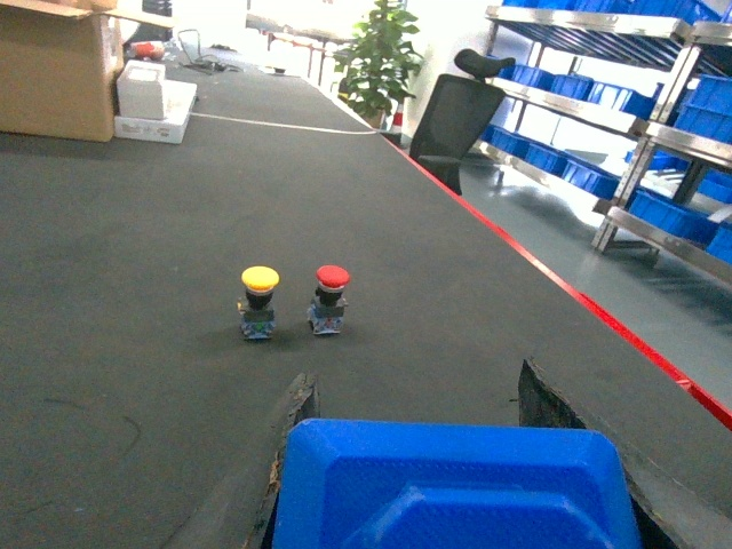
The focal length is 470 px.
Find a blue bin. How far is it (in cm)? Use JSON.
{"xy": [372, 485], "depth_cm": 5.9}
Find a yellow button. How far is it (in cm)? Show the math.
Pixel: (260, 279)
Opposite edges: (241, 279), (278, 279)
Span in pixels = 278 - 241 = 37 px
Actual span: about 3.7 cm
Depth = focal length * actual span / span in pixels = 470 * 3.7 / 37 = 47.0 cm
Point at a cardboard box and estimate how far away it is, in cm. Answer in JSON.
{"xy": [74, 40], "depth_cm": 87.7}
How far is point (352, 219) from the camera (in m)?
0.89
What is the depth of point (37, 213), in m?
0.68
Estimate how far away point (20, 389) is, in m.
0.40
